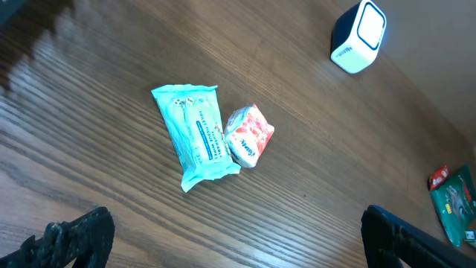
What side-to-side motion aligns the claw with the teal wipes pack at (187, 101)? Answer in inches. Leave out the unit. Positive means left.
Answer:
2.3
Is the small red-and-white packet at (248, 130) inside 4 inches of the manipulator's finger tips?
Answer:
nope
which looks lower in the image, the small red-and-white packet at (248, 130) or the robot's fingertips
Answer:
the robot's fingertips
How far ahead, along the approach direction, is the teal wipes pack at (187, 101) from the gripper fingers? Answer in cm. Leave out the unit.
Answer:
20.2
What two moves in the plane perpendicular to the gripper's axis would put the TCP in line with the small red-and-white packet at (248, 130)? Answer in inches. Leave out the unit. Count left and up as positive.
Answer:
[-0.5, -2.4]
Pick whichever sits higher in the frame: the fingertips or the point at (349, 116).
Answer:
the point at (349, 116)
